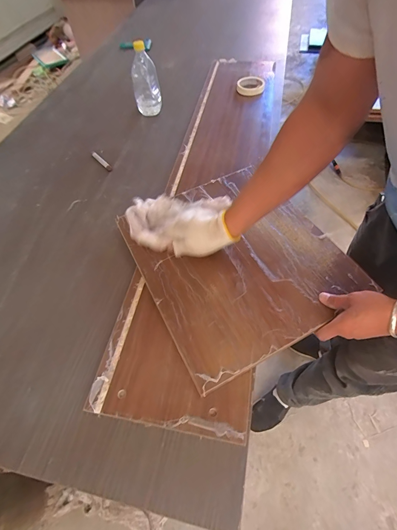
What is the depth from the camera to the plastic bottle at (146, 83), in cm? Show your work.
Opposite edges: (137, 39), (152, 117)
Real span across the line of sight ≈ 24.9 cm
Apparent span = √((152 - 137)² + (117 - 39)²) = 79 px
Focal length ≈ 280 px
Distance = focal length · real span / apparent span = 280 · 24.9 / 79 = 88.3 cm
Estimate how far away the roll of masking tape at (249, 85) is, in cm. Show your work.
Opposite edges: (236, 86), (264, 86)
Real span across the line of sight ≈ 10.0 cm
Apparent span = 264 - 236 = 28 px
Distance = focal length · real span / apparent span = 280 · 10.0 / 28 = 100.0 cm
